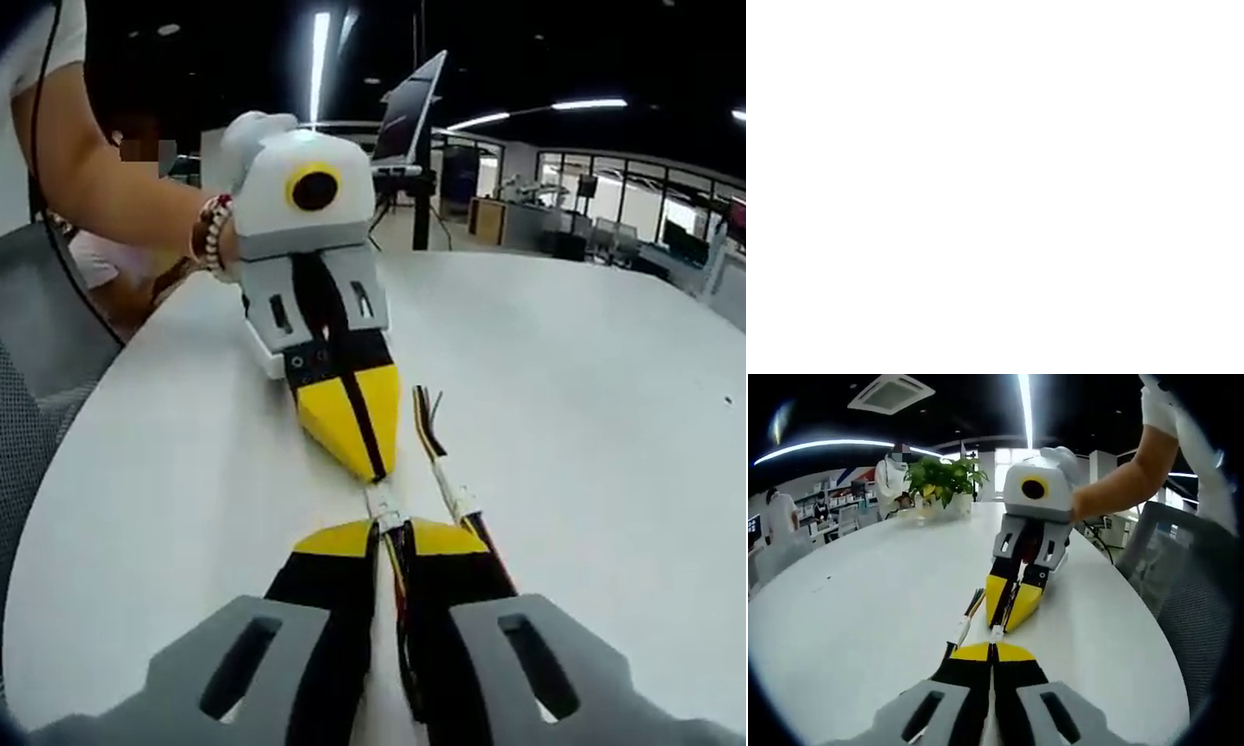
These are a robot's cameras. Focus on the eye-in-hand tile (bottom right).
Operator: is the point at 915,514 more distant from the lens than the small white connector located at 994,635
Robot: yes
Operator: the point at 886,486 vs the point at 927,591, which is further away
Robot: point at 886,486
Operator: Depth of the point at 1063,598 from the viewer? Use meters. Digits only.
Robot: 0.195
Operator: What's the depth to the point at 908,551? Use meters. Digits only.
Robot: 0.351
